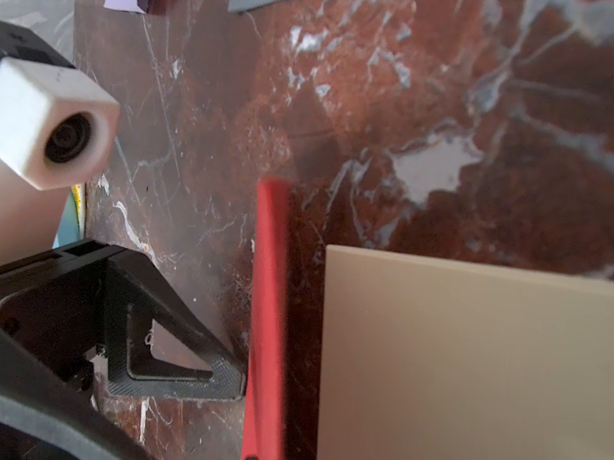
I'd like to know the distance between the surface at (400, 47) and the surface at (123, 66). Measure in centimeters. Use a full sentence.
The straight-line distance between the surface at (400, 47) and the surface at (123, 66) is 26.9 centimeters.
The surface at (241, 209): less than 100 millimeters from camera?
Nope
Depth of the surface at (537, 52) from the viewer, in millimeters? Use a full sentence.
Along the camera's viewing axis, the surface at (537, 52) is 81 millimeters out.
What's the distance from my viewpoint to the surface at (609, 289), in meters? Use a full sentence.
In camera coordinates, the surface at (609, 289) has a depth of 0.071 meters.
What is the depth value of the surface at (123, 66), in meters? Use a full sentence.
The camera sees the surface at (123, 66) at a depth of 0.295 meters.
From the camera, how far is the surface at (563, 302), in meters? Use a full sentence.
Measured from the camera, the surface at (563, 302) is 0.076 meters away.
